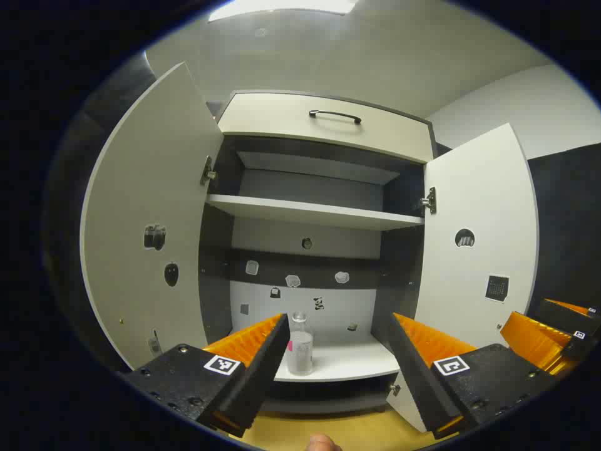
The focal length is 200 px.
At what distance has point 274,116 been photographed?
38.4 centimetres

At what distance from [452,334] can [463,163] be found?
0.35 m

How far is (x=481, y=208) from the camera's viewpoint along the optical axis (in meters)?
0.21

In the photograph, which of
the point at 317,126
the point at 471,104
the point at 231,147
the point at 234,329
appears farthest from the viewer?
the point at 471,104

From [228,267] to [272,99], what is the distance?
0.54m

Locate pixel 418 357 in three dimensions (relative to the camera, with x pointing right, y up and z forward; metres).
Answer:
(0.055, -0.078, 0.067)

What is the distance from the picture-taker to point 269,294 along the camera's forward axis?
60.1 cm

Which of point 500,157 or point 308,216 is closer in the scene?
point 500,157

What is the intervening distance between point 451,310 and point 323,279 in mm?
406

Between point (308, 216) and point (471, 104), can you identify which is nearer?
point (308, 216)

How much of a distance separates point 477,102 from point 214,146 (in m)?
2.10

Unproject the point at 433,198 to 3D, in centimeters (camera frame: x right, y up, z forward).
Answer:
(26.6, 6.5, 33.7)

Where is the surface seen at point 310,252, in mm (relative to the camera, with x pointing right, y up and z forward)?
(30, -95, 611)

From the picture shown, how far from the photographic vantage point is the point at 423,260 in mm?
353

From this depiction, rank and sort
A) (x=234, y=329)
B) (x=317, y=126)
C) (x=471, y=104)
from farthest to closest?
(x=471, y=104), (x=234, y=329), (x=317, y=126)

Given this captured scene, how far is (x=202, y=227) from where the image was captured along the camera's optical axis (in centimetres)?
38.0

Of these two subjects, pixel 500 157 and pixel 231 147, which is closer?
pixel 500 157

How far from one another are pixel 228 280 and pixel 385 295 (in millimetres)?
486

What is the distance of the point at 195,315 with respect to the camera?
0.31m

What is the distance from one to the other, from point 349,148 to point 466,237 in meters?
0.31

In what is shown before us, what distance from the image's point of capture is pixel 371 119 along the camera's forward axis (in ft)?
1.27

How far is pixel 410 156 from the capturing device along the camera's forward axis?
376 mm

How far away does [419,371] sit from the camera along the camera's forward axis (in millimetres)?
57
